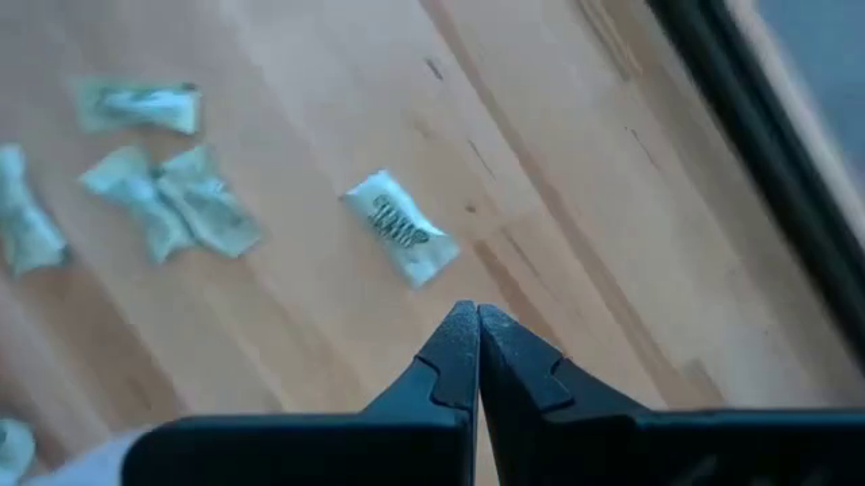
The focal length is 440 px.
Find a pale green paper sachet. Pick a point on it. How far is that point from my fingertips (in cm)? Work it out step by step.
Where the fingertips would meet: at (482, 319), depth ≈ 10.9 cm
Pale green paper sachet: at (118, 180), depth ≈ 22.2 cm
Forward = object depth - fingertip depth = 22.2 - 10.9 = 11.3 cm
Right of the fingertips ≈ -17.5 cm
Down from the fingertips ≈ -5.1 cm
Straight-line distance = √(forward² + right² + down²) = √(11.3² + (-17.5)² + (-5.1)²) = 21.4 cm
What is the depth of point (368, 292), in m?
0.234
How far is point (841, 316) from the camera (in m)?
0.233
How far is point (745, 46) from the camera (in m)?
0.207
